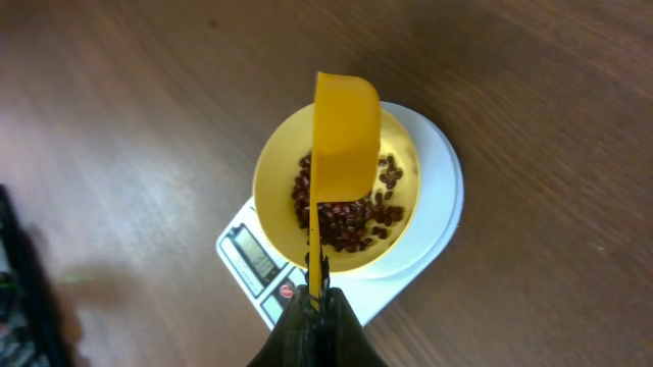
the pale-yellow bowl located at (271, 194) depth value: 24.9cm
range offset pixel (462, 100) behind the yellow scoop located at (345, 128): 14.9cm
pixel (388, 207)-pixel (41, 44) closer to camera: pixel (388, 207)
